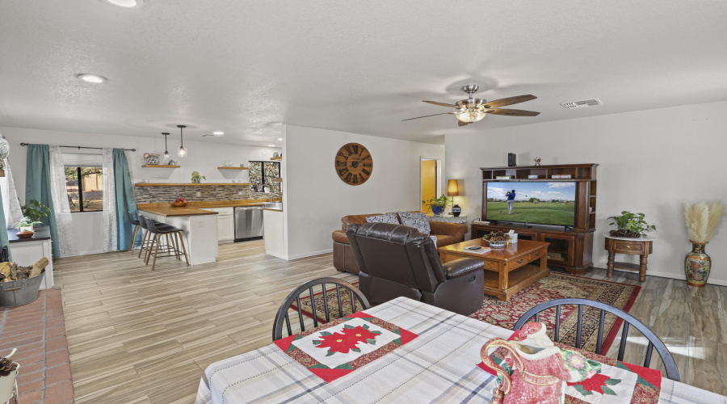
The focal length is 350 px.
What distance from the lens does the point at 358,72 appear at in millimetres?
3080

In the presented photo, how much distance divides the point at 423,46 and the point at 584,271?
4223 millimetres

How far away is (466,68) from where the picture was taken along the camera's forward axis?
298 centimetres

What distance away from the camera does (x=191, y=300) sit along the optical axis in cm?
386

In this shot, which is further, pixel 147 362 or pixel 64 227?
pixel 64 227

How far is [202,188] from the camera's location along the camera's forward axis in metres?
7.94

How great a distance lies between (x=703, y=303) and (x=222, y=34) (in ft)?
17.0

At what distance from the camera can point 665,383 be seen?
0.93 m

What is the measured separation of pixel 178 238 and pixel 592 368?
22.1 feet

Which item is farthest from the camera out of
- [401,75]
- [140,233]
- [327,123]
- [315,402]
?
[140,233]

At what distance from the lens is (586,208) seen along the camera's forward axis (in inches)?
196

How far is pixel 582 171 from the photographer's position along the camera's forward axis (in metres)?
5.24

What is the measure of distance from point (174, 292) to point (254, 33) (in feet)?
10.7

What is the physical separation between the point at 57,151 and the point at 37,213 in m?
1.56

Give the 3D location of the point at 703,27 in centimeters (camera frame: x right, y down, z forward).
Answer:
(218, -111, 224)

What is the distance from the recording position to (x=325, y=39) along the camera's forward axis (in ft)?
7.82

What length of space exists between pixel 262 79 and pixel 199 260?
3.65 metres

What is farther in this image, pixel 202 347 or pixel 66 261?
pixel 66 261

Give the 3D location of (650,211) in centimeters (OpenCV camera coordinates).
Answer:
(394, 13, 479)

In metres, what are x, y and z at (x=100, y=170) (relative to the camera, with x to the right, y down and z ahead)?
(-5.04, -0.60, 6.69)

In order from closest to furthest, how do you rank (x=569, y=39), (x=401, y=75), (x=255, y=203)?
(x=569, y=39), (x=401, y=75), (x=255, y=203)

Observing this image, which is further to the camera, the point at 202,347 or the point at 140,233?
the point at 140,233

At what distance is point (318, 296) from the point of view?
12.8ft
